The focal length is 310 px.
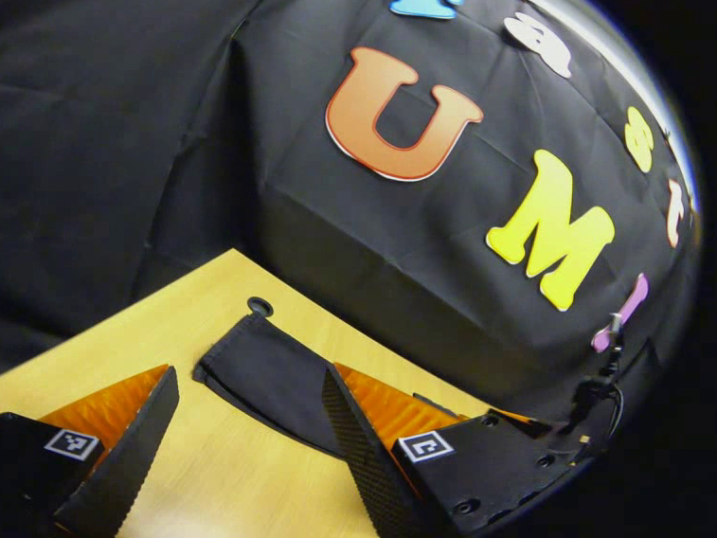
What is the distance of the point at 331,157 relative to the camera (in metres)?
0.592

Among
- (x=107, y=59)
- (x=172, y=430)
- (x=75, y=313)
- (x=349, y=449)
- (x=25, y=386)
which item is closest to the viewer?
(x=349, y=449)

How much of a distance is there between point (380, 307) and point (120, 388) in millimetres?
615

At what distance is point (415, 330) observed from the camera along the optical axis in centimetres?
69.8

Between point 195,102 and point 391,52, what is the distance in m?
0.472

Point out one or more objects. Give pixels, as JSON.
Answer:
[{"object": "bench", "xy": [223, 491]}]

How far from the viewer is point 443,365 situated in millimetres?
730

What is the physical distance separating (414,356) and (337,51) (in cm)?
82.4

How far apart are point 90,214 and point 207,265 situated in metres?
0.325

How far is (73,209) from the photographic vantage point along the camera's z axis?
0.418 metres

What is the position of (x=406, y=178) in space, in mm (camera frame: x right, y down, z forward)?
(109, -205, 600)

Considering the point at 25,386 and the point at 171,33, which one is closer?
the point at 25,386

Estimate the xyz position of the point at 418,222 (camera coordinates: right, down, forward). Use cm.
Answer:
(12.9, -10.7, 62.2)

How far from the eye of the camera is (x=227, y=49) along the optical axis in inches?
18.85

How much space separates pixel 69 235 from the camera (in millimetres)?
440

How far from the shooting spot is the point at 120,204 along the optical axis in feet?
1.684

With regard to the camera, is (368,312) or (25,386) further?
(368,312)

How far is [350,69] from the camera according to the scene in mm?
533
